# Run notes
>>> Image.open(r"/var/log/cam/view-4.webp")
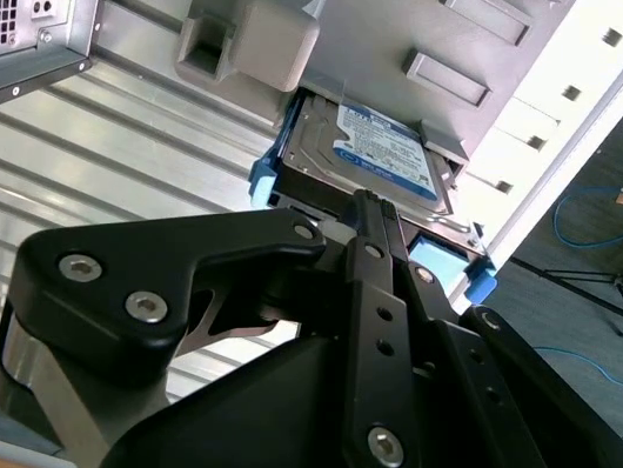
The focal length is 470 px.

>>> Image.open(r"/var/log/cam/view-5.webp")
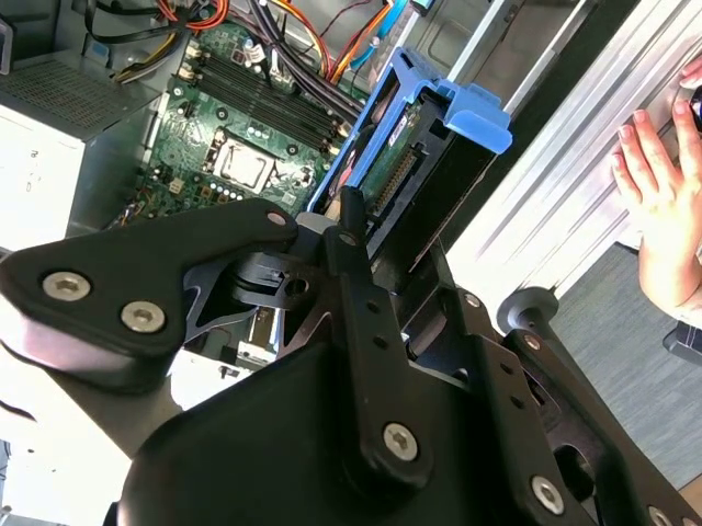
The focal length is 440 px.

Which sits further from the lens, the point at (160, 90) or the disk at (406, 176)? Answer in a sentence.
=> Comparing the point at (160, 90) and the disk at (406, 176), the more distant object is the point at (160, 90).
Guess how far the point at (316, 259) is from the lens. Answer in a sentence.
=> The z-distance from the camera to the point at (316, 259) is 11.2 cm.
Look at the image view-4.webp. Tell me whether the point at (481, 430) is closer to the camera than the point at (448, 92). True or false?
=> True.
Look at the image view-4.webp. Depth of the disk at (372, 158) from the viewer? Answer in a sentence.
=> From the lens, the disk at (372, 158) is about 23.8 cm away.
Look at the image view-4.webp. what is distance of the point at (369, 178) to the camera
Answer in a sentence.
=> The z-distance from the camera to the point at (369, 178) is 21.5 cm.
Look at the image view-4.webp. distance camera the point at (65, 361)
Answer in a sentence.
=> Seen from the camera, the point at (65, 361) lies at a depth of 7.3 cm.
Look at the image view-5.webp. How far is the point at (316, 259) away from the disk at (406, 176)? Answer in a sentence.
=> The distance from the point at (316, 259) to the disk at (406, 176) is 4.0 cm.
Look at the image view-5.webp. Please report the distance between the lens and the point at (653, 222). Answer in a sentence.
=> The distance from the camera to the point at (653, 222) is 48.2 cm.
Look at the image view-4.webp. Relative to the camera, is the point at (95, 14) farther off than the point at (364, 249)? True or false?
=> True.
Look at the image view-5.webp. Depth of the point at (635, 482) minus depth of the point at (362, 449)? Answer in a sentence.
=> Along the depth axis, the point at (635, 482) lies beyond the point at (362, 449) by 2.1 cm.
